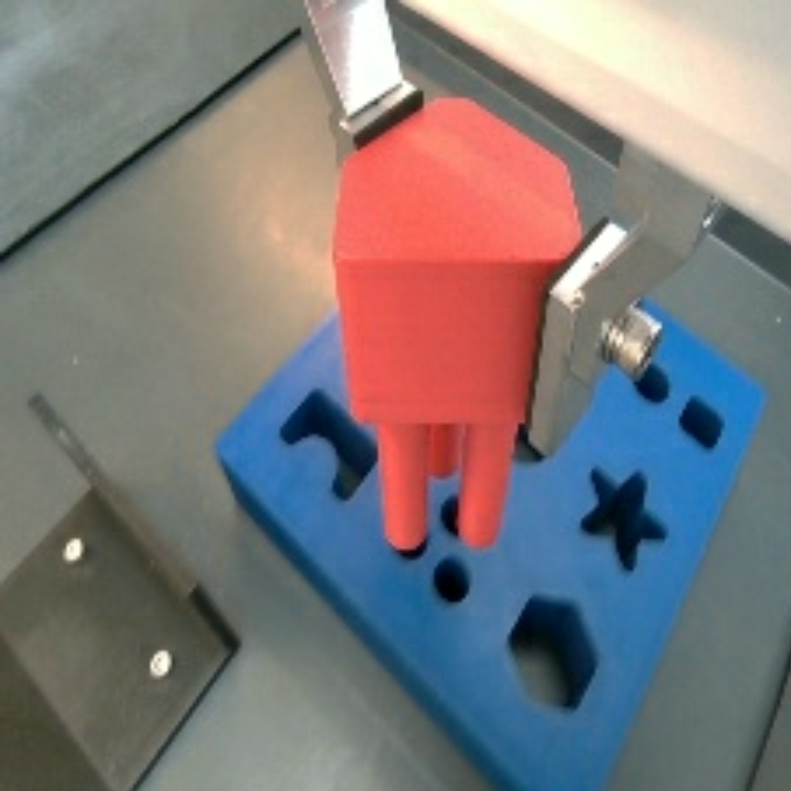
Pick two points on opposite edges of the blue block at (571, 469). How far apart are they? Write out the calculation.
Physical size ≈ 23.7 cm
Opposite edges: (376, 649), (706, 347)
Apparent size = √((706 − 376)² + (649 − 347)²) = 447 px
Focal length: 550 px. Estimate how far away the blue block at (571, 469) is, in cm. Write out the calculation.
Depth = focal length × physical size / apparent size = 550 × 23.7 / 447 = 29.2 cm
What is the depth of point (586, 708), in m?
0.248
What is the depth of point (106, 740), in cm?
26.9
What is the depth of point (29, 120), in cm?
38.9
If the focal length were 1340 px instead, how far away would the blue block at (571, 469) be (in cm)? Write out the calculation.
Depth = focal length × physical size / apparent size = 1340 × 23.7 / 447 = 71.0 cm
